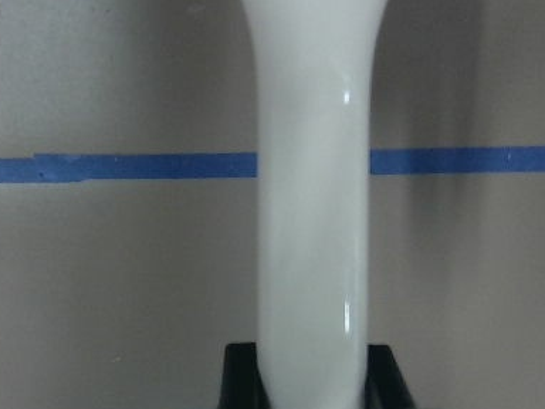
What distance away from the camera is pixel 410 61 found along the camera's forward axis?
0.748 ft

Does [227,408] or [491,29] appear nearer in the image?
[227,408]

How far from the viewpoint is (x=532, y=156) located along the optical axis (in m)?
0.241

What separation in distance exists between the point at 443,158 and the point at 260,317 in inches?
5.05

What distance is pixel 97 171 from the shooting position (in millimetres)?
248

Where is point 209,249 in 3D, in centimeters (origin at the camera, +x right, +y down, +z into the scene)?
(-2.5, 1.8, 26.0)

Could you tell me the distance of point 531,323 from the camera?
27.1cm

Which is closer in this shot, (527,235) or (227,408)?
(227,408)

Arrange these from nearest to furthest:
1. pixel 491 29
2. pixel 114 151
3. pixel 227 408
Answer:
pixel 227 408, pixel 491 29, pixel 114 151

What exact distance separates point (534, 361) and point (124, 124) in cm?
19.3

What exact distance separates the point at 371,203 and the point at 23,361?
0.165 metres

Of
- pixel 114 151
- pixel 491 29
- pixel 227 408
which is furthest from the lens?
pixel 114 151

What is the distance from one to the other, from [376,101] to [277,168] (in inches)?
4.32

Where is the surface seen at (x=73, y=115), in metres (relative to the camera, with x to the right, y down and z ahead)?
(-0.072, -0.032, 0.239)

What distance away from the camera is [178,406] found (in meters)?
0.294

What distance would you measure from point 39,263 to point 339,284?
0.558 ft

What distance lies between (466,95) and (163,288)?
137 mm

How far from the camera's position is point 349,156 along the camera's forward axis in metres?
0.133

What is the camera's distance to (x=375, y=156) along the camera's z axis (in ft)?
0.795

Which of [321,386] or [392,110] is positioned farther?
[392,110]

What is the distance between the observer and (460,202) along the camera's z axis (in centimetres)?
24.9

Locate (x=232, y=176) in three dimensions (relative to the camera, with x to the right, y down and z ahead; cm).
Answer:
(-1.5, -1.0, 24.7)

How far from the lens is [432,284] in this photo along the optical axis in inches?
10.41
